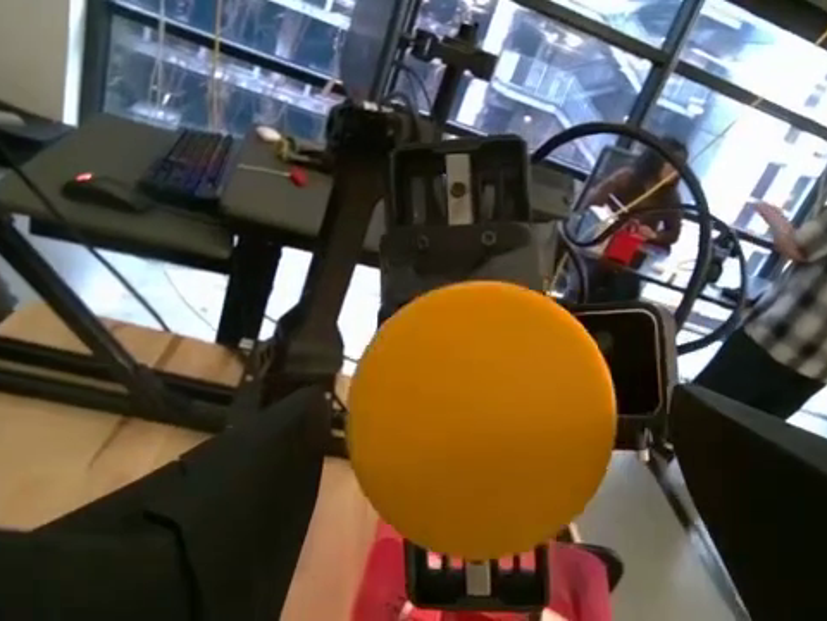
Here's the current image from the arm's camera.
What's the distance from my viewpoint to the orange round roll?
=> 3.5 in.
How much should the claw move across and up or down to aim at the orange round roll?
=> Left: 0.2 in, then up: 0.4 in.
